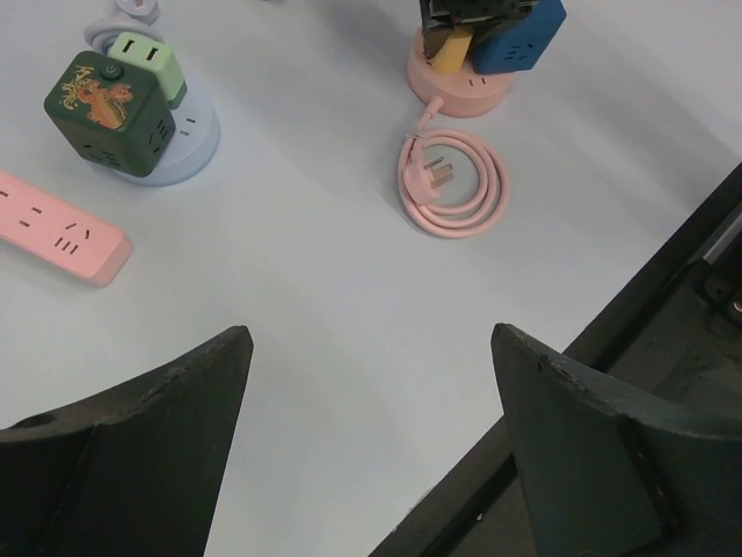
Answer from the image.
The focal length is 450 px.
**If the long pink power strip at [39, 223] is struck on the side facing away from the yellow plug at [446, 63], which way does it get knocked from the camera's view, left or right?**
right

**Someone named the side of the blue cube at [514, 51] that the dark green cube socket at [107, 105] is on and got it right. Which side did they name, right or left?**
left

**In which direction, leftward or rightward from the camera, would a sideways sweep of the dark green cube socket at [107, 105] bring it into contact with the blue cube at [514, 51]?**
rightward

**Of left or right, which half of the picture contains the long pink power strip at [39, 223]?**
left

